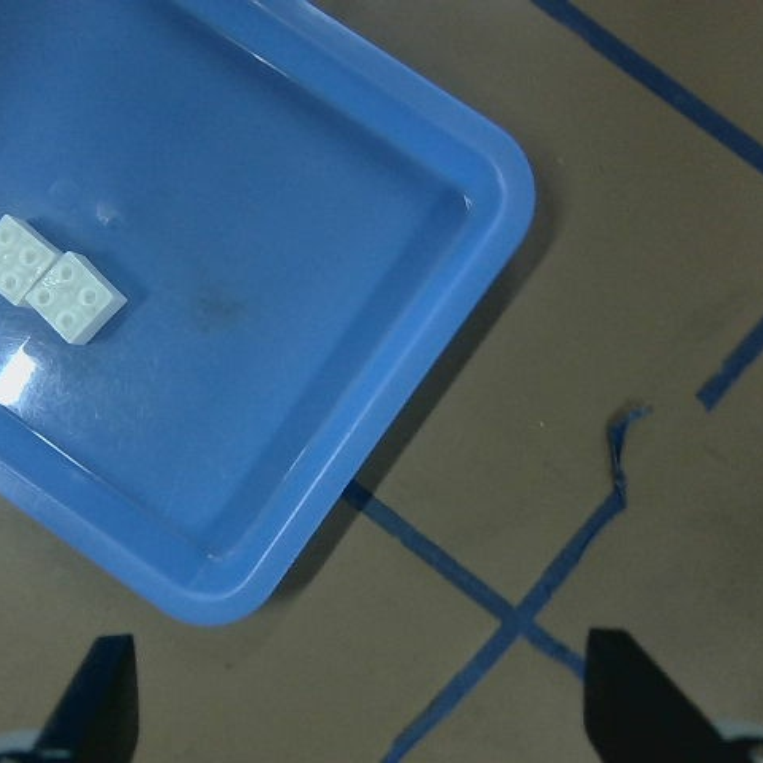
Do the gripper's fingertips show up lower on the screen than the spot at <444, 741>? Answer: no
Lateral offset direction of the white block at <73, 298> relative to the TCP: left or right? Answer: left
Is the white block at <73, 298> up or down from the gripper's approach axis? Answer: up
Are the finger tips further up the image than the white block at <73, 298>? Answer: no
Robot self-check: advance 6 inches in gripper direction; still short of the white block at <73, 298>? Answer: yes
